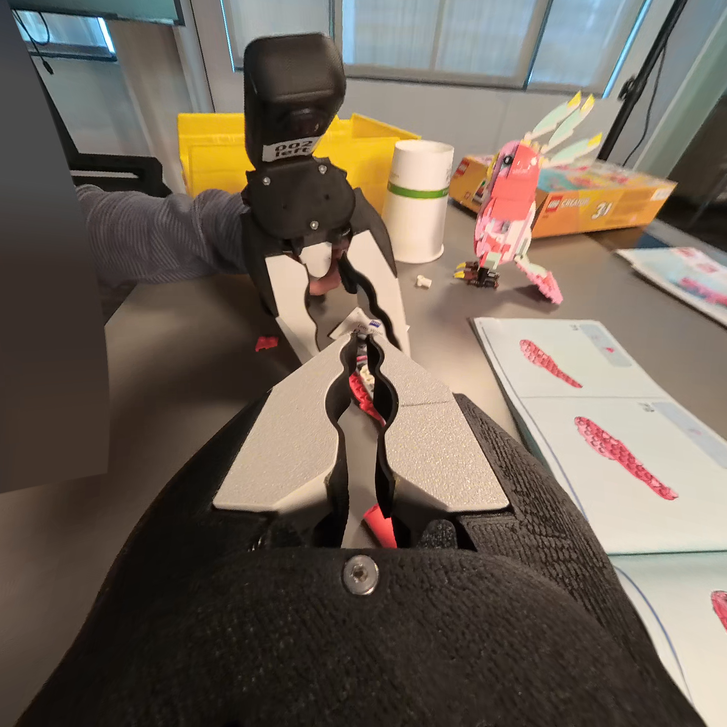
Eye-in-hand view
- less depth (the white cup at 419,200 vs the orange box at 598,204): The white cup
- farther of the yellow bin at 365,157 and the pink brick bird at 507,212: The yellow bin
- closer: the spot at pixel 423,410 or the spot at pixel 726,97: The spot at pixel 423,410
